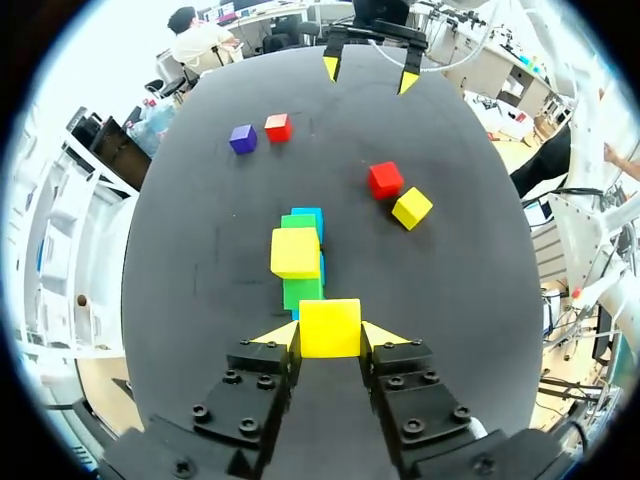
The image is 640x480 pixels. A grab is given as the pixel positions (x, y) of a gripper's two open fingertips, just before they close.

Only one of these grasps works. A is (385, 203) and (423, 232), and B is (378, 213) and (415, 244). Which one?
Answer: A

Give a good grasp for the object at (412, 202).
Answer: [[390, 231], [424, 193]]

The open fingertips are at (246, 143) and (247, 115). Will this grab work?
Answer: No

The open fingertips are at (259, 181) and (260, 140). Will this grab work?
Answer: No

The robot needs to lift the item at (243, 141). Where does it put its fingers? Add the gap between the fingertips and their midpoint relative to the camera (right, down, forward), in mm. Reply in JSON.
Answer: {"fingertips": [[226, 149], [263, 144]], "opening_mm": 64, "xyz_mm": [-129, -148, 275]}

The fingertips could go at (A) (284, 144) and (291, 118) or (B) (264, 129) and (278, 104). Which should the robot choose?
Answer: A

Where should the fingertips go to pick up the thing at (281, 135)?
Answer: [[263, 133], [297, 129]]

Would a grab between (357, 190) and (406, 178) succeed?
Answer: Yes

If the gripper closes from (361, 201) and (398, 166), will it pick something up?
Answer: Yes

